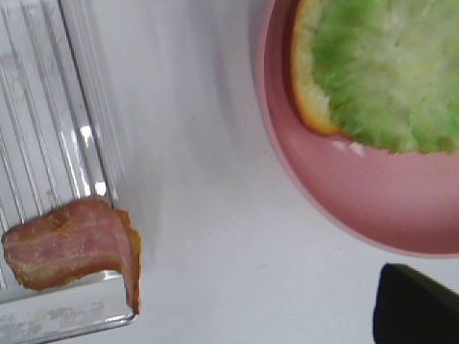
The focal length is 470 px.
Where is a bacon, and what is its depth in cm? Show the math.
Position in the image: (84, 237)
Endpoints: (68, 281), (88, 198)
Size in pixels = √((88 − 68)² + (281 − 198)²) = 85 px
Actual size ≈ 5.1 cm
Depth = focal length × actual size ÷ size in pixels = 470 × 5.1 ÷ 85 = 28.2 cm
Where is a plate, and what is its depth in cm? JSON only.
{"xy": [415, 204], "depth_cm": 28.4}
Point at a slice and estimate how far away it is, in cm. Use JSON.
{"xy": [392, 58], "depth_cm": 24.9}
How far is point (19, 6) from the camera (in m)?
0.262
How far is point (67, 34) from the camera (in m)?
0.265
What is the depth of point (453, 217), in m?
0.282
